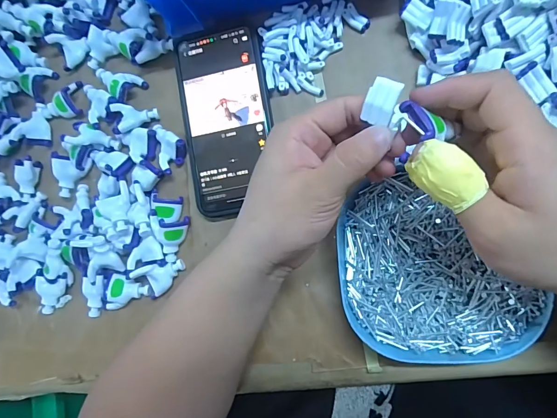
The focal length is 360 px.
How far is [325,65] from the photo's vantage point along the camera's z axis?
304 mm

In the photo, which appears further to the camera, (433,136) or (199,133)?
(199,133)

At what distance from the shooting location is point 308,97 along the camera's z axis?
30.7cm

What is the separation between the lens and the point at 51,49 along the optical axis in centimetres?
37.1

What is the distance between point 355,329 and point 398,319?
0.114 ft

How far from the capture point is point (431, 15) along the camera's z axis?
266 millimetres

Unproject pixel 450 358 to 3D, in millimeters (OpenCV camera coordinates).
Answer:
(125, 108, 253)

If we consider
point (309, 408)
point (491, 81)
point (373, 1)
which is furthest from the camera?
point (309, 408)

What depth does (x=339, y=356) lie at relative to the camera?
29.7 cm

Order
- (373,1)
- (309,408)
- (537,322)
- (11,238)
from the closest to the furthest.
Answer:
1. (537,322)
2. (373,1)
3. (309,408)
4. (11,238)

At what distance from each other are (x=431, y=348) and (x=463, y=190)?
14.3 centimetres

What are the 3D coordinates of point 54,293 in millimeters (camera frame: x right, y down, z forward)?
(-215, 81, 352)

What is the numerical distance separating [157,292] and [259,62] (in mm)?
220

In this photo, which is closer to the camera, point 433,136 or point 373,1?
point 433,136

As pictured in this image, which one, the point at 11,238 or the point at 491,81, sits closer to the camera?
the point at 491,81

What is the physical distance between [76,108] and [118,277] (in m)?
0.17

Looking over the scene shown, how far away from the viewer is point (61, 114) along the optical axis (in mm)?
357

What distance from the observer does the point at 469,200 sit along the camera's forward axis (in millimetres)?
175

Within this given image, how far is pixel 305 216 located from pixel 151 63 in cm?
24.4

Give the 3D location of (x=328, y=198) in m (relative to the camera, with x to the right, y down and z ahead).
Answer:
(0.028, -0.006, 0.195)

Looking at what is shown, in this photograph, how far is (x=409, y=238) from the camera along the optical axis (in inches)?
10.55

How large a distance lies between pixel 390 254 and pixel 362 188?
0.182 feet

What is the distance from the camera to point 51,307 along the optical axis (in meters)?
0.35
